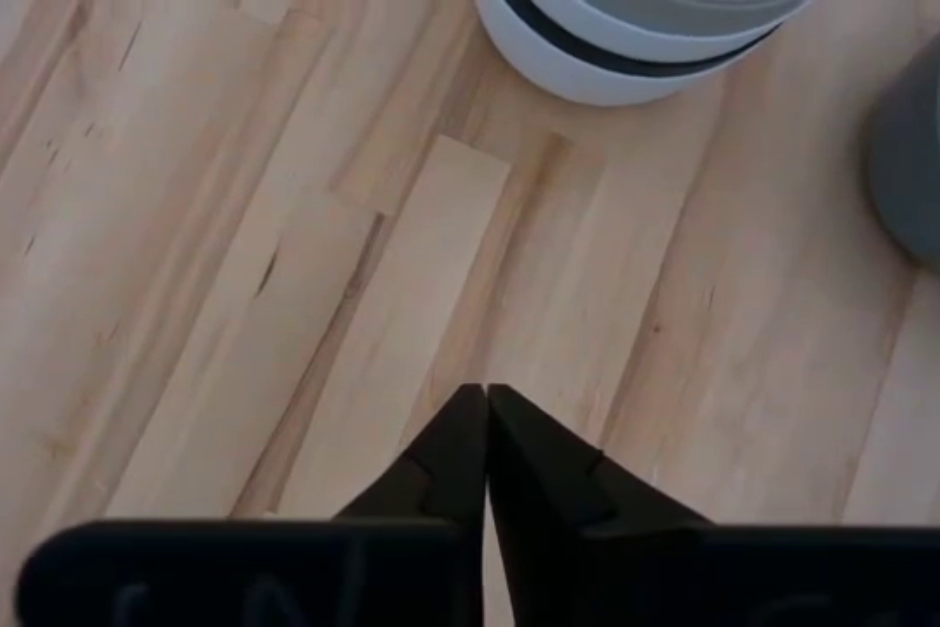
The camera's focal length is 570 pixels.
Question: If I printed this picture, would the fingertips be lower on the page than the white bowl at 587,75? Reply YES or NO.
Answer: YES.

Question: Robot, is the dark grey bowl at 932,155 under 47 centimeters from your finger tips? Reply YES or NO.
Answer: YES.

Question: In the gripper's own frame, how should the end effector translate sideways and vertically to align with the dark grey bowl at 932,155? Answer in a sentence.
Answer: To line the gripper up with the dark grey bowl at 932,155 in its own frame, it should move 21.5 centimeters to the right and 3.8 centimeters up.

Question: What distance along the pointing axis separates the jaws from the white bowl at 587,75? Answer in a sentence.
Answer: Looking down the gripper's axis, the fingertips are behind the white bowl at 587,75 by 17.6 centimeters.

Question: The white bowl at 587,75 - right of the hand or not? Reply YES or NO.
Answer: YES.

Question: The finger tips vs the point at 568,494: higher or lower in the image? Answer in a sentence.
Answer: In the image, the finger tips appear higher than the point at 568,494.

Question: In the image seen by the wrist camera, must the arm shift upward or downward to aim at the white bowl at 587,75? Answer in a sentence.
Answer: Pointing the TCP at the white bowl at 587,75 means moving it in the image up.

